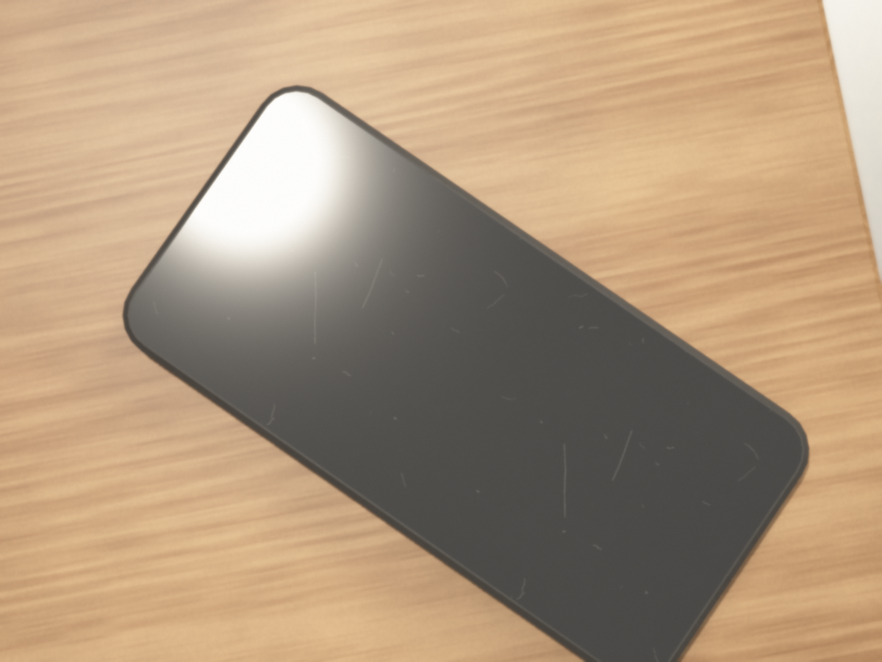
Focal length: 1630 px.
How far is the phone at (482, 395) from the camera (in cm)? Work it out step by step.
Physical span: about 14.9 cm
Edge pixels: (195, 198), (737, 570)
Apparent span = sqrt((737 - 195)^2 + (570 - 198)^2) = 657 px
Distance from the camera = focal length * physical span / apparent span = 1630 * 14.9 / 657 = 37.0 cm
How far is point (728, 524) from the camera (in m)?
0.368
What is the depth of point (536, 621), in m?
0.367
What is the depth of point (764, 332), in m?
0.379
